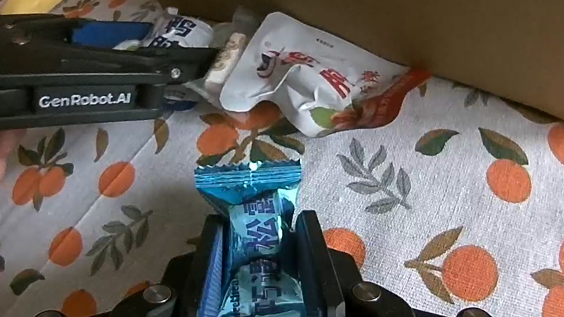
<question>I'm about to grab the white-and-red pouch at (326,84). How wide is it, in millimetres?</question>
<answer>79 millimetres</answer>
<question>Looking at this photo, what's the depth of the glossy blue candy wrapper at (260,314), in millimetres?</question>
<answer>98 millimetres</answer>
